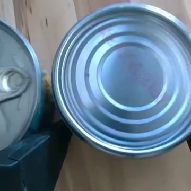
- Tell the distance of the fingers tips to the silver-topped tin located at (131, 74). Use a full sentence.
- Measured from the fingertips, the silver-topped tin located at (131, 74) is 0.037 m away.
